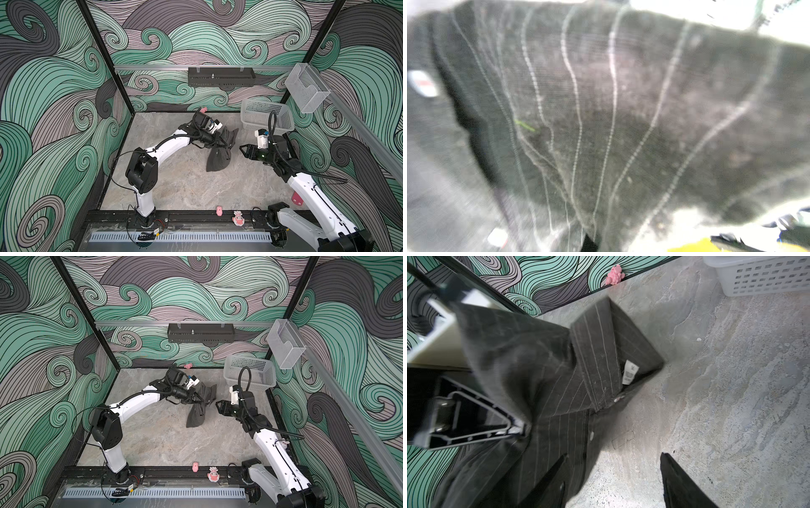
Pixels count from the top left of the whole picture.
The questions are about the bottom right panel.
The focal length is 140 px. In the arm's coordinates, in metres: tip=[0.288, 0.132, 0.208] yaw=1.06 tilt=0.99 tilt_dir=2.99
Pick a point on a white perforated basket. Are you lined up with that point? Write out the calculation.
White perforated basket: pixel (760, 277)
Spot straight below the gripper: (665, 452)
Offset right in the picture ≈ 0.188 m
Offset up in the picture ≈ 0.229 m
Picture right, in the arm's axes = (cos(yaw), sin(yaw)) = (cos(1.06), sin(1.06)) = (0.489, 0.872)
Picture up, in the arm's axes = (-sin(yaw), cos(yaw)) = (-0.872, 0.489)
Move = offset right * picture right + offset up * picture up = 0.188 * (0.489, 0.872) + 0.229 * (-0.872, 0.489) = (-0.108, 0.276) m
Target = tip + move = (0.288, 0.132) + (-0.108, 0.276) = (0.180, 0.408) m
Length of the move = sqrt((-0.108)^2 + 0.276^2) = 0.296 m
Lined up (within 0.02 m)? 0.296 >= 0.02, so no
